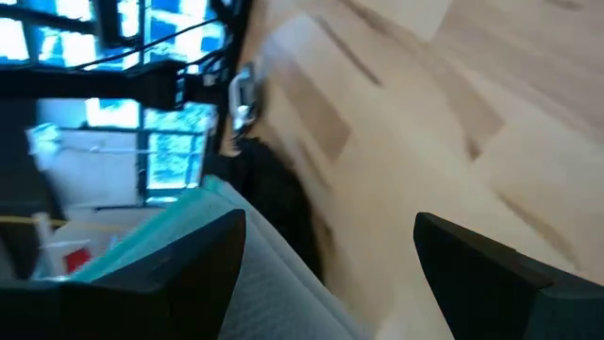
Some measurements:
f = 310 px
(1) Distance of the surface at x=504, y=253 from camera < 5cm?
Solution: Nope.
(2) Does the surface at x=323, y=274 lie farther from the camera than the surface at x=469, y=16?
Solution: Yep.
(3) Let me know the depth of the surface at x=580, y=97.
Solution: 13.8cm.
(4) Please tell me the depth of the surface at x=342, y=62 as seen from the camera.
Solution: 30.8cm.
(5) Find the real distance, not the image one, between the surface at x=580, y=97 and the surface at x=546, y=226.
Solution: 6.2cm.
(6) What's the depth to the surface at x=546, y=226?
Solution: 14.9cm.
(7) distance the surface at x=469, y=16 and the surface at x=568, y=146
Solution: 9.8cm.
